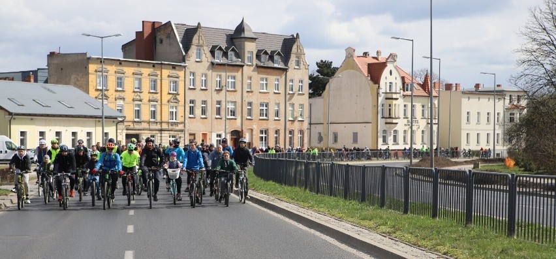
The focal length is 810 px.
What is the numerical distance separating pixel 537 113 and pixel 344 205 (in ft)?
100

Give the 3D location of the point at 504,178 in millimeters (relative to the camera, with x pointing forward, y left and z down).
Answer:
(12758, -3554, 769)

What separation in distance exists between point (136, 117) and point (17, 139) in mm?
17307

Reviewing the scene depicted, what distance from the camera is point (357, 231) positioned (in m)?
14.2

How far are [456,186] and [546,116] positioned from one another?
33882mm

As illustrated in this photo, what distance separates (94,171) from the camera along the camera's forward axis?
21750 millimetres

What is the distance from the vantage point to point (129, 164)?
73.6ft

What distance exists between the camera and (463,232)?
42.6 ft

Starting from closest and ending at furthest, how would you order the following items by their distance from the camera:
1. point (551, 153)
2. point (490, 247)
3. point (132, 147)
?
point (490, 247), point (132, 147), point (551, 153)

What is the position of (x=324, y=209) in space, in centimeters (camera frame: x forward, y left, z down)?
(1873, -106, 185)

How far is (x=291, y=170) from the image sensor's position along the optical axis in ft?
93.6

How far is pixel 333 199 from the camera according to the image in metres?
21.2

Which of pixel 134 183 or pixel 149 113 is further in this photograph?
pixel 149 113

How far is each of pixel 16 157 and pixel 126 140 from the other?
54119mm

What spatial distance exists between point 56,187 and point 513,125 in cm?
3485

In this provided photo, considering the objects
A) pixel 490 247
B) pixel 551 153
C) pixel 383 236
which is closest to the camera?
pixel 490 247

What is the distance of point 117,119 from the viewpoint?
6988 centimetres

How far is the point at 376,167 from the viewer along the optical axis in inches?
755

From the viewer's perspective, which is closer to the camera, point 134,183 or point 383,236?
point 383,236

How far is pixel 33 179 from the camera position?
40750 millimetres

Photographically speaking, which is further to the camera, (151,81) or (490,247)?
(151,81)

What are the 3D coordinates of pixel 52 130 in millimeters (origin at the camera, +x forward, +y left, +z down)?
(64125, 17814, 52)

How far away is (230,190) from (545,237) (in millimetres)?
12477
